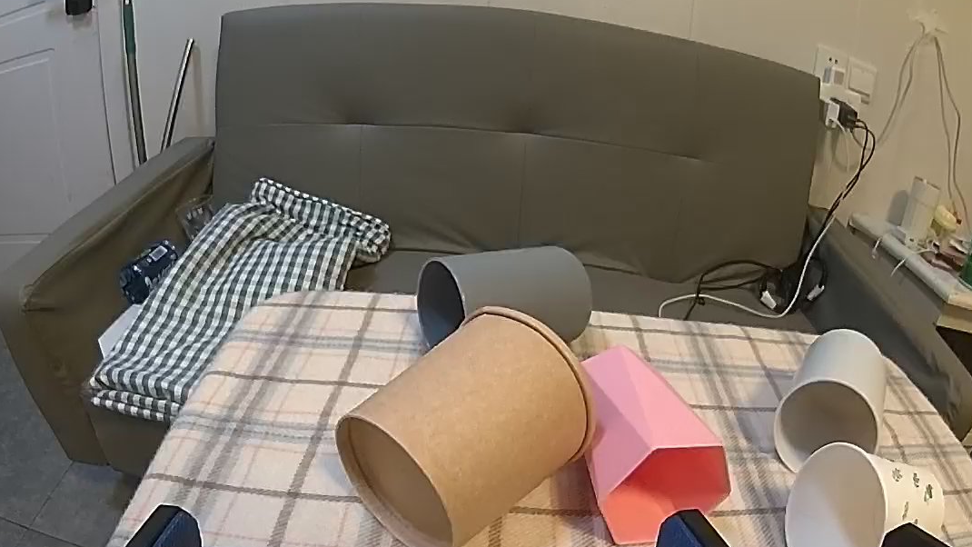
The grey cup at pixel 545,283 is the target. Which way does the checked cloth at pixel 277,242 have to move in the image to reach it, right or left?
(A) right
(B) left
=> (A) right
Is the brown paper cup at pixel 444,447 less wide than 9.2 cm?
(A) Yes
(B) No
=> (A) Yes
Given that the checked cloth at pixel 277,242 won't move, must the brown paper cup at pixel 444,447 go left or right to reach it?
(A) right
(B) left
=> (B) left
